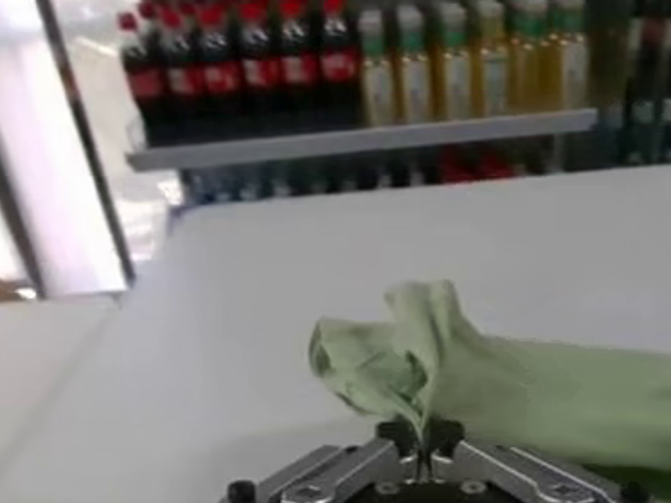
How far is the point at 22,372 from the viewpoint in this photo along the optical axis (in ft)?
1.321

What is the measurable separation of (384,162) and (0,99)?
1167 millimetres

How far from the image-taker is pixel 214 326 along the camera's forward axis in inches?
16.99

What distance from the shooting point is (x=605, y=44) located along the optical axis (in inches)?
40.36

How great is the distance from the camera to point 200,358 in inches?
15.64

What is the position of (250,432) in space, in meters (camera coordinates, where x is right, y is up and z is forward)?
(-0.046, -0.100, 0.327)

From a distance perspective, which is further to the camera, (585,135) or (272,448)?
(585,135)

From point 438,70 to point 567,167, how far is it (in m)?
0.381

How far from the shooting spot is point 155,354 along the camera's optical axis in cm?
40.7

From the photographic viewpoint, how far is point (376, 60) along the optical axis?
42.77 inches

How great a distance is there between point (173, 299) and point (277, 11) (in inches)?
30.19

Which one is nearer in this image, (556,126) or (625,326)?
(625,326)

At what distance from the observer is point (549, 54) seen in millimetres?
1072

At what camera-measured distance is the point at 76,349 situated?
0.421m

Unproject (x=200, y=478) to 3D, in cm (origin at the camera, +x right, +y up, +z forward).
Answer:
(-6.8, -11.5, 29.9)

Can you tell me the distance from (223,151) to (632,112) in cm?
74.7

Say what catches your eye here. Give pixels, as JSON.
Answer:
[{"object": "shirt", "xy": [409, 369]}]

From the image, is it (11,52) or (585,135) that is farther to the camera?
(11,52)
